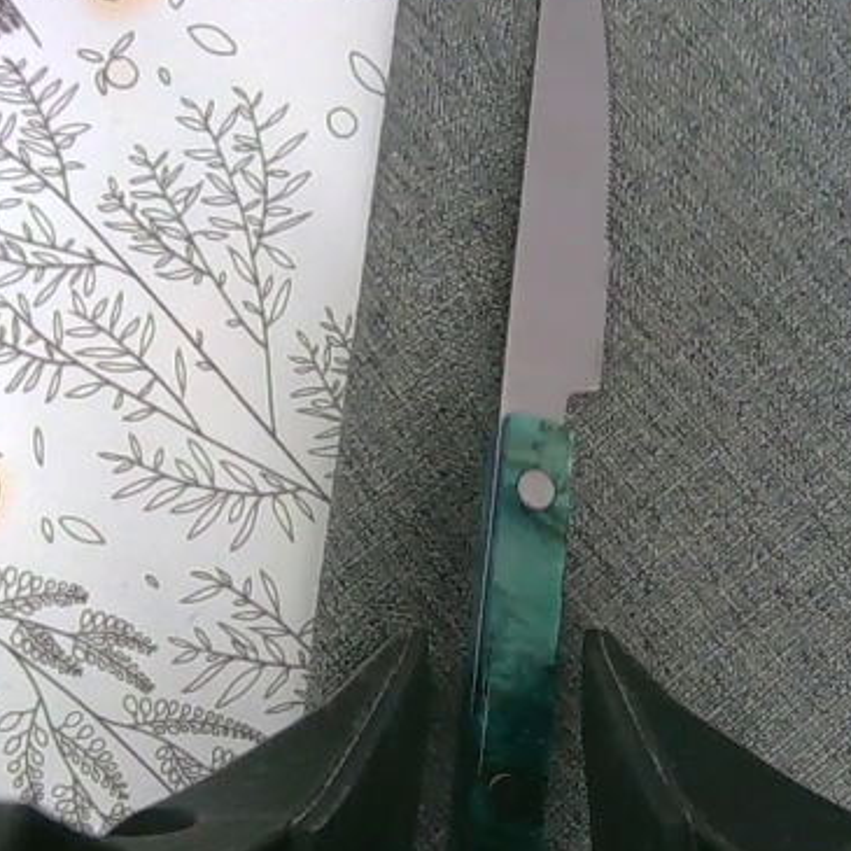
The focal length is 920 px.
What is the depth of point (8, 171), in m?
0.175
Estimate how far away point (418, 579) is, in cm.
15.9
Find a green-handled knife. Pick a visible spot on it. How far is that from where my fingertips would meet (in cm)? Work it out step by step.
Where the fingertips would meet: pixel (502, 653), depth ≈ 14.9 cm
Green-handled knife: pixel (553, 336), depth ≈ 16.0 cm
Ahead = object depth − fingertip depth = 16.0 − 14.9 = 1.1 cm
Right of the fingertips ≈ 0.9 cm
Down from the fingertips ≈ -5.4 cm
Distance = √(ahead² + right² + down²) = √(1.1² + 0.9² + (-5.4)²) = 5.6 cm
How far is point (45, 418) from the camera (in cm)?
16.8
